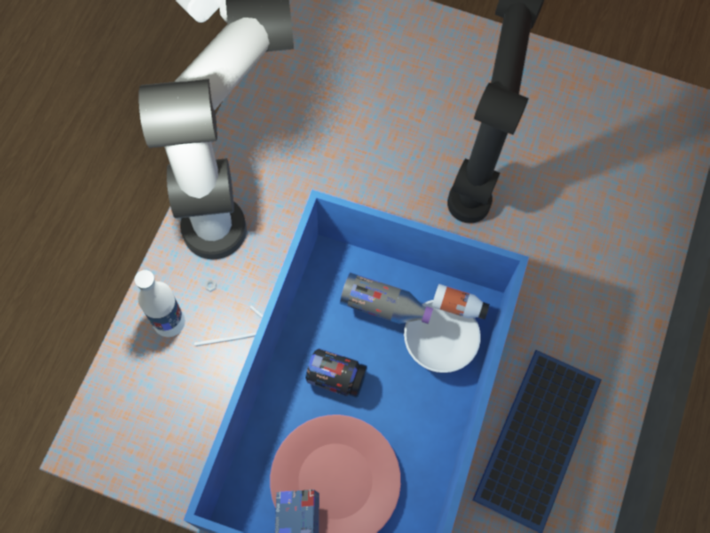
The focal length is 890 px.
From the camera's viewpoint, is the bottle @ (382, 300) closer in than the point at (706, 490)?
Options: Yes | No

Yes

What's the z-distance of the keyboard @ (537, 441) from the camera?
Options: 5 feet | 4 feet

5 feet

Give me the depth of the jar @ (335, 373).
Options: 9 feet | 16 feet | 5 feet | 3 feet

5 feet

